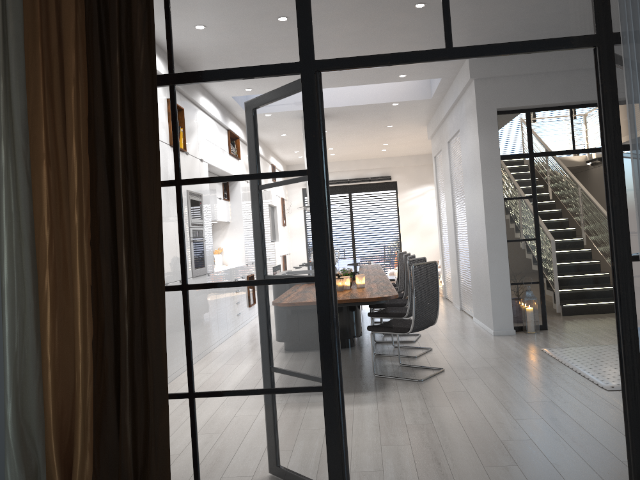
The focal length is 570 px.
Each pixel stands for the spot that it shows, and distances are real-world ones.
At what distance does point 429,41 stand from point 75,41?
1.62m

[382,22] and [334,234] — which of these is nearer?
[382,22]

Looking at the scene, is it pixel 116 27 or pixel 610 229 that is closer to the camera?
pixel 116 27

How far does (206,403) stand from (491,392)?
8.48 ft

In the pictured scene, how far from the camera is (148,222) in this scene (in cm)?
239

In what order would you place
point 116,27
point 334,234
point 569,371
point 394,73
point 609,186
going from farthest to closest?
point 334,234, point 394,73, point 569,371, point 609,186, point 116,27

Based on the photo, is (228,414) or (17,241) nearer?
(17,241)

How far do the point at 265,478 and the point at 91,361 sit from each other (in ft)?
3.25

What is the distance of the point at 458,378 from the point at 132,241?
11.2 ft

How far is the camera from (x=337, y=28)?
8.88ft

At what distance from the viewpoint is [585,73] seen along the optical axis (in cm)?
666

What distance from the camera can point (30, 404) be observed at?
2520 mm

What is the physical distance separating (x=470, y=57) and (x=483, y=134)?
430 cm

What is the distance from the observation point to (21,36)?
8.38 ft

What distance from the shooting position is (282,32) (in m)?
2.73

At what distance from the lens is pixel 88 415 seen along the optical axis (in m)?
2.47

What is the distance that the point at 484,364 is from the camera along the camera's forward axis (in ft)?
17.6

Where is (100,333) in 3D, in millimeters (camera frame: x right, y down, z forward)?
(-957, 408, 2480)

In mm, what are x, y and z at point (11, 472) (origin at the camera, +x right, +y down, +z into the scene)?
(-1328, 999, 2473)

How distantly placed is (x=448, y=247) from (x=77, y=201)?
8.24 m

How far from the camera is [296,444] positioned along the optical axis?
8.98 ft

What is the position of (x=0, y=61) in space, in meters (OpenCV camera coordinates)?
(-1.43, -0.80, 2.52)

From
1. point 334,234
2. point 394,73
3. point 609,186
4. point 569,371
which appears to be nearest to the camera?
point 609,186
